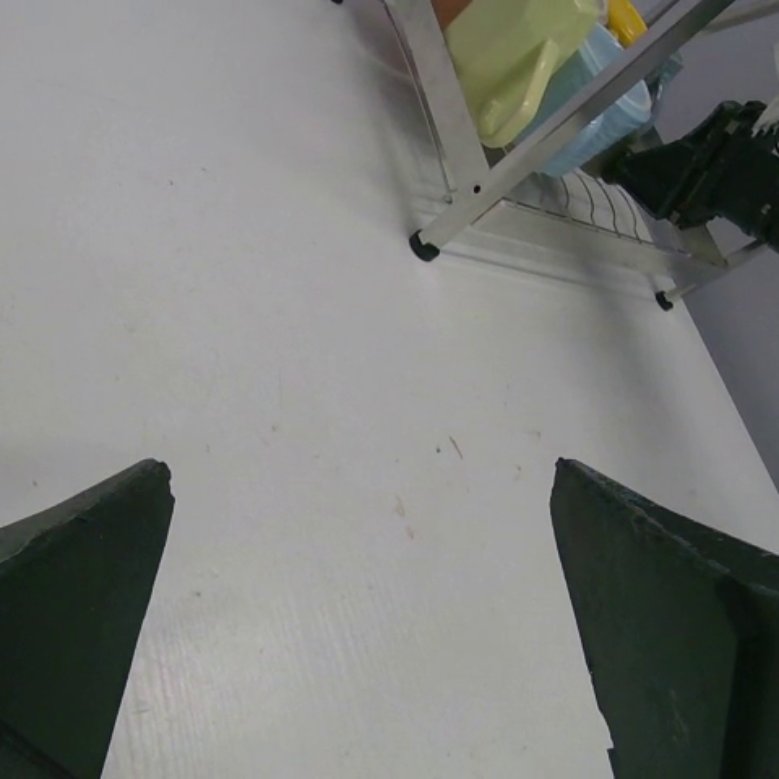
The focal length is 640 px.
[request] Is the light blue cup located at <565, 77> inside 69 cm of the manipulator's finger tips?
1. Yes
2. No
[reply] 1.
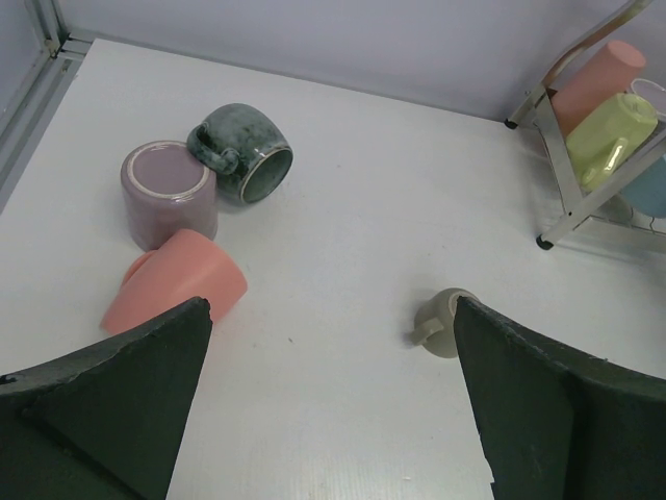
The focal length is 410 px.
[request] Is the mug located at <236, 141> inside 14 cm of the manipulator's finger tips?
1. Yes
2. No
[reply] 2.
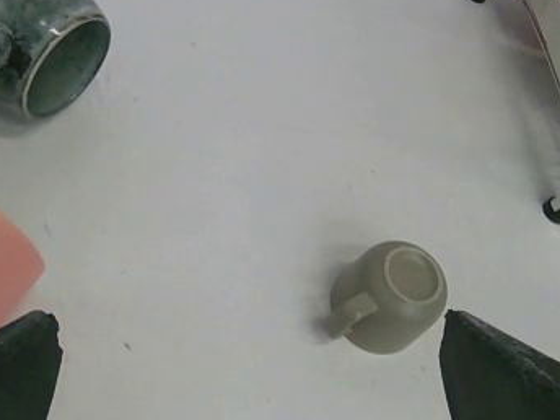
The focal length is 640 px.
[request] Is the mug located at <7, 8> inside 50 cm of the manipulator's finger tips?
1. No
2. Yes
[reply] 2.
